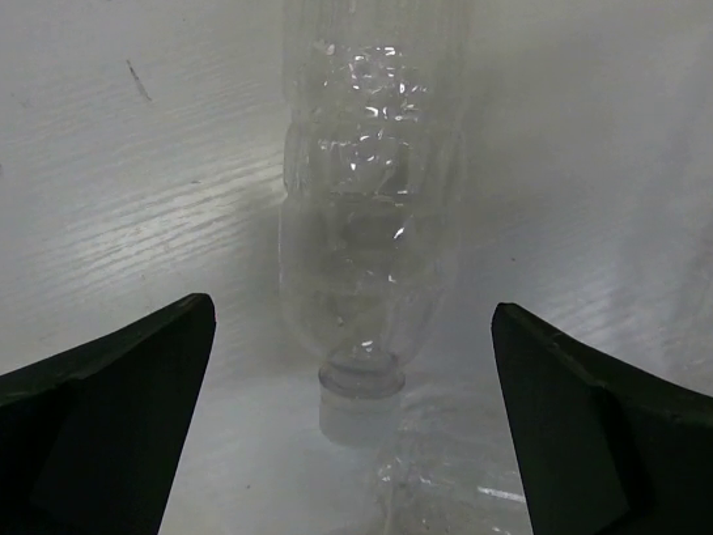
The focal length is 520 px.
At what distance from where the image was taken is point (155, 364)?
11.4cm

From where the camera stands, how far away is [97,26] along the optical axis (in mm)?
197

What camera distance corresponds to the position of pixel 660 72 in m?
0.211

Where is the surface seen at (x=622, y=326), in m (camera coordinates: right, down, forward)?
(0.121, 0.027, 0.230)

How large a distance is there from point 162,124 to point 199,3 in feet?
0.162

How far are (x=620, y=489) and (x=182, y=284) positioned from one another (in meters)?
0.183

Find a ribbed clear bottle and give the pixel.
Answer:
(365,196)

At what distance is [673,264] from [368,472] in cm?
16.7

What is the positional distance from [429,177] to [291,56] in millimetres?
74

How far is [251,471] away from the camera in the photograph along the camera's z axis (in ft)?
0.765

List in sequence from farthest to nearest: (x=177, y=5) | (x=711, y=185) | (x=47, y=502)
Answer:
(x=711, y=185) → (x=177, y=5) → (x=47, y=502)

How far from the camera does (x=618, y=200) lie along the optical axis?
22.0cm

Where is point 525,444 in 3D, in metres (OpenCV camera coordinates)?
(0.039, 0.040, 0.117)

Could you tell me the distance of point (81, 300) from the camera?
0.708 ft

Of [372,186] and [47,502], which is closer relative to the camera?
[47,502]

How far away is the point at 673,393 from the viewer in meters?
0.080

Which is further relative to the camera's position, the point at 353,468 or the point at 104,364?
the point at 353,468

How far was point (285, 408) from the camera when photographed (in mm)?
229
